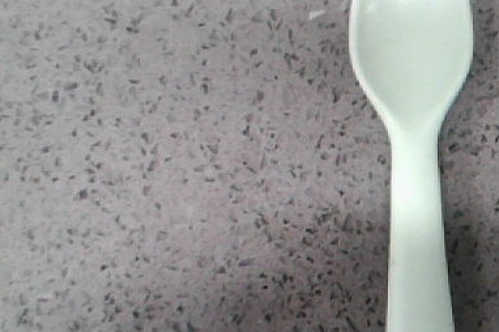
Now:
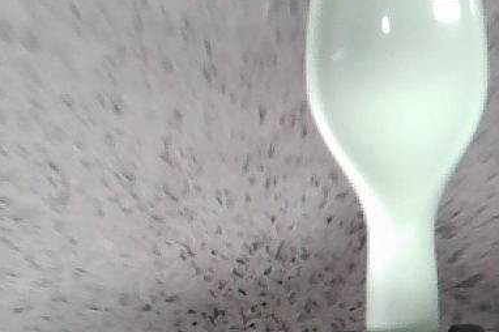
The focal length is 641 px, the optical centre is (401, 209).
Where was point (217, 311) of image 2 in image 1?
[286, 277]
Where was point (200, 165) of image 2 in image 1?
[278, 141]
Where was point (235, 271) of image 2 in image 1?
[305, 240]
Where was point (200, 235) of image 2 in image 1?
[274, 205]
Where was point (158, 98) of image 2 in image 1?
[243, 80]
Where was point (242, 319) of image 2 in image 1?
[309, 285]
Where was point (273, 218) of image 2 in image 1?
[342, 193]
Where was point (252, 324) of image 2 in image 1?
[318, 291]
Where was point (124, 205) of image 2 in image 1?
[207, 175]
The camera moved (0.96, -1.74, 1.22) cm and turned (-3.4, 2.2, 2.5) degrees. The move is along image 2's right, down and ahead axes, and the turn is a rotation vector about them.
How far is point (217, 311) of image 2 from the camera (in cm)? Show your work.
Same point in image 1: (286, 277)
Lens distortion: small
With the camera's turn undone = (286, 277) rotated by (3.4, -2.2, -2.5) degrees = (263, 245)
Disparity in y = 245 - 311 = -66 px
Pixels from centre = 245 - 209 = 36 px
Depth = (focal length × move down - pixels from centre × move ahead) / disparity = (641 × (-1.74) - 36 × 1.22) / (-66) = (-1115.34 - 43.92) / (-66) = -1159.26 / (-66) = 17.6 cm
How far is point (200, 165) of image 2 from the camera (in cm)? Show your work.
Same point in image 1: (278, 141)
Lens distortion: small
With the camera's turn undone = (278, 141) rotated by (3.4, -2.2, -2.5) degrees = (247, 108)
Disparity in y = 108 - 165 = -57 px
Pixels from centre = 108 - 209 = -101 px
Depth = (focal length × move down - pixels from centre × move ahead) / disparity = (641 × (-1.74) - (-101) × 1.22) / (-57) = (-1115.34 - (-123.22)) / (-57) = -992.12 / (-57) = 17.4 cm
